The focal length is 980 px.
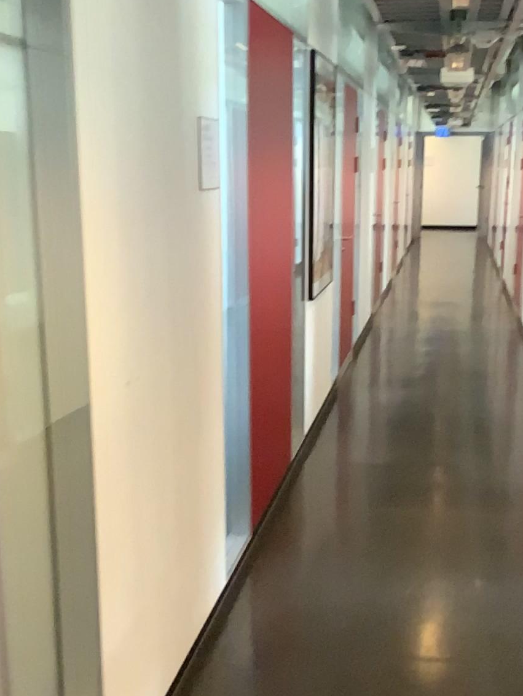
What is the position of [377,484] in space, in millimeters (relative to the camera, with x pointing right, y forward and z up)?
(574, 4818, -681)

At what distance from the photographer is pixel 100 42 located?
2089 millimetres

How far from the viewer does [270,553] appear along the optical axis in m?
3.97

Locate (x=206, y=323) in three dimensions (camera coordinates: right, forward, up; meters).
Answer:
(-0.17, 3.10, 0.08)

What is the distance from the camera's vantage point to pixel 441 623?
335 cm

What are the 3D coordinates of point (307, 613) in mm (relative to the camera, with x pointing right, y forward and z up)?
(164, 3434, -946)

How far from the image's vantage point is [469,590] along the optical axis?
11.8 ft

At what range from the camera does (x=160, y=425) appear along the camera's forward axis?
2.65 metres

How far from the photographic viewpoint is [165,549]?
8.97ft

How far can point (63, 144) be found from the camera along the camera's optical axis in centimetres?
205

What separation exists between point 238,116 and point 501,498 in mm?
2222

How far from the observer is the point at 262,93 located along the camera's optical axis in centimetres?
385

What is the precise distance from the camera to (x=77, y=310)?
2.12 meters
